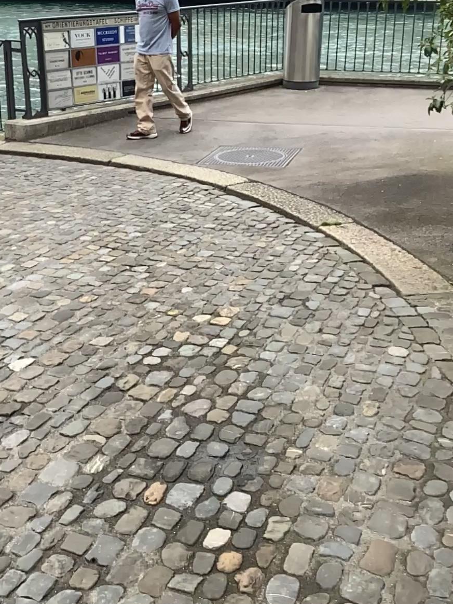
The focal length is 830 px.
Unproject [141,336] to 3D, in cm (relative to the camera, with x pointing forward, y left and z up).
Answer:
(384, 39, -16)

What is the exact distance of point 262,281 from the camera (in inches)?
179

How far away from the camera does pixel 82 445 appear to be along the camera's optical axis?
2.94m

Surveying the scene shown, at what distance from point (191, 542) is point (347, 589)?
46 centimetres

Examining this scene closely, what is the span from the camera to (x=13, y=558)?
2.36 m

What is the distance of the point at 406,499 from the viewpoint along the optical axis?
2.70 meters

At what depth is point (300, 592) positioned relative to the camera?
227 centimetres

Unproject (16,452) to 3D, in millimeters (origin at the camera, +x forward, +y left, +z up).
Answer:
(2875, 723, -520)

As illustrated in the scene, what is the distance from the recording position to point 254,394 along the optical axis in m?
3.33

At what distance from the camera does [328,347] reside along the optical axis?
3781 mm

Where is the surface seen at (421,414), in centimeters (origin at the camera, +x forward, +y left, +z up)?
(324, -74, -43)

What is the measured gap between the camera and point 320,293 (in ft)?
14.5

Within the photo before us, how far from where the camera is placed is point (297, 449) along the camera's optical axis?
2.96 m
